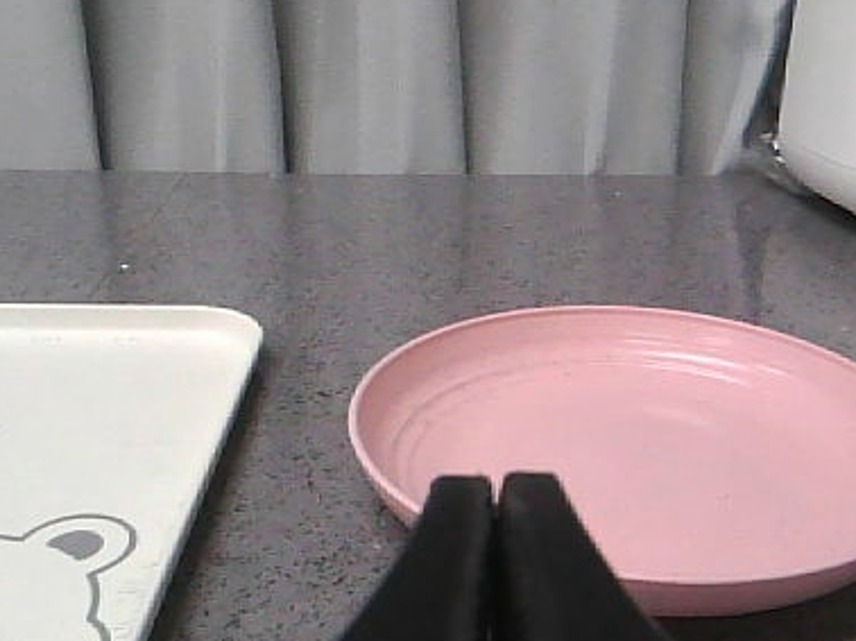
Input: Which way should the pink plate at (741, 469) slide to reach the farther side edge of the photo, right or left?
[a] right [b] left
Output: b
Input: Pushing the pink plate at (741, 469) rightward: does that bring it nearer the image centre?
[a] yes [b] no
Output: b
